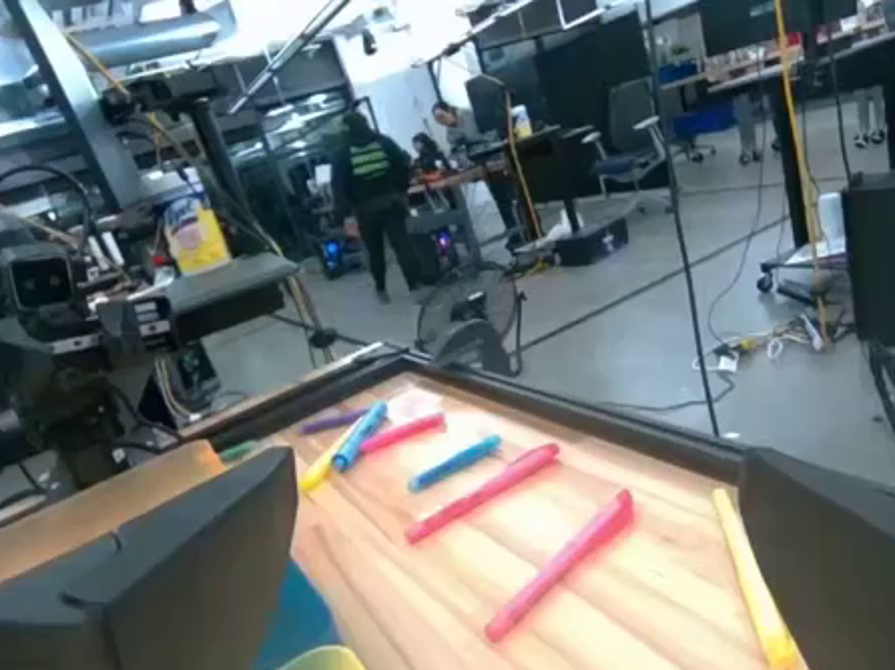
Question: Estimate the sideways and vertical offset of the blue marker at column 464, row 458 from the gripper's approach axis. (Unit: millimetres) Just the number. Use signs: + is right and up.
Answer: -8, -207

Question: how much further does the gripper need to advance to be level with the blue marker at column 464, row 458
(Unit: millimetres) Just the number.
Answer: 385

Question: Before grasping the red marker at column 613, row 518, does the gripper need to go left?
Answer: no

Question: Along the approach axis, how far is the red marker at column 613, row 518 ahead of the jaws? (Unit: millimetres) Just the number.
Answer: 250

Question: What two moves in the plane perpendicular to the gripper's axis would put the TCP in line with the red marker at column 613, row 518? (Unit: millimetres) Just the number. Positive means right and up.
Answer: 84, -176

